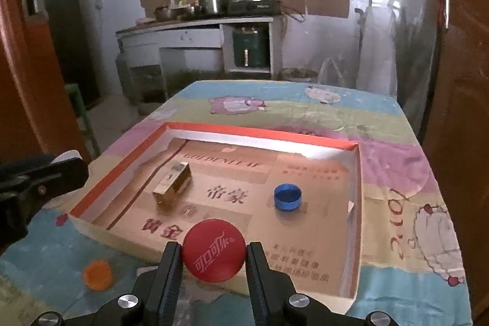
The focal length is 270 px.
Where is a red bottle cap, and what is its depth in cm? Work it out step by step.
Location: (213, 250)
Edge pixels: (182, 251), (246, 251)
Size in the image = 246 - 182 = 64 px
Physical size ≈ 2.8 cm
Depth = focal length · physical size / size in the image = 270 · 2.8 / 64 = 11.8 cm
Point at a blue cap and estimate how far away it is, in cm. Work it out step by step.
Location: (287, 196)
Edge pixels: (273, 197), (301, 197)
Size in the image = 301 - 273 = 28 px
Physical size ≈ 3.1 cm
Depth = focal length · physical size / size in the image = 270 · 3.1 / 28 = 29.9 cm
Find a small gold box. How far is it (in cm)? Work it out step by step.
Location: (172, 185)
Edge pixels: (157, 204), (188, 163)
Size in the image = √((188 - 157)² + (204 - 163)²) = 51 px
Physical size ≈ 6.5 cm
Depth = focal length · physical size / size in the image = 270 · 6.5 / 51 = 34.4 cm
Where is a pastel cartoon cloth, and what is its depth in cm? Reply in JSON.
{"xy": [426, 230], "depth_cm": 23.3}
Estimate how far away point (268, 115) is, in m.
0.485
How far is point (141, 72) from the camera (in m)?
2.022
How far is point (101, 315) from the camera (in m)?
0.066
